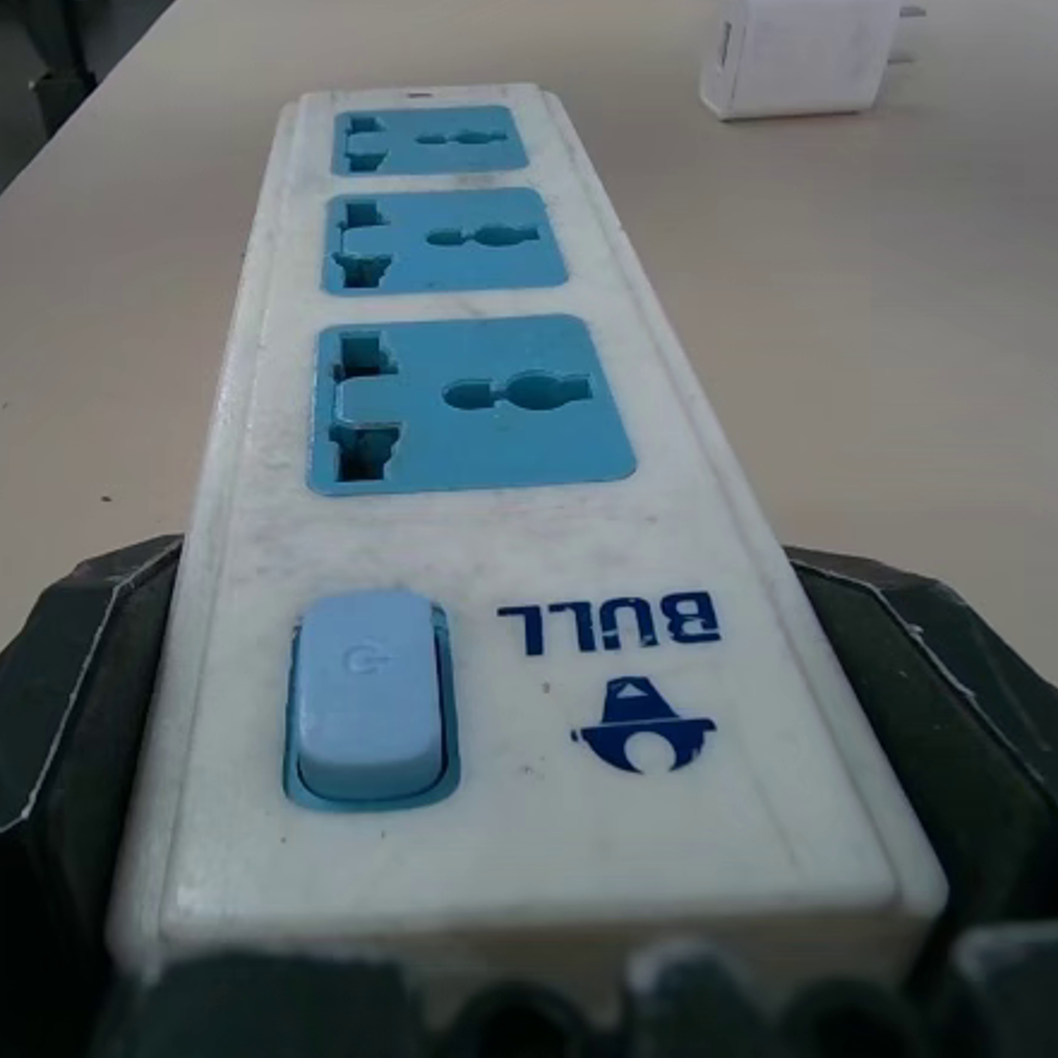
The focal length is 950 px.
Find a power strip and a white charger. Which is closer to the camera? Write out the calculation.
Power strip: at (483, 567), depth ≈ 8.2 cm
White charger: at (802, 39), depth ≈ 24.4 cm
Depths: 8.2 < 24.4
Closer: power strip
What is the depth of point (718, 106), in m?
0.258
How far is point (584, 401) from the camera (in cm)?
10.2
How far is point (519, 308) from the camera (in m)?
0.118
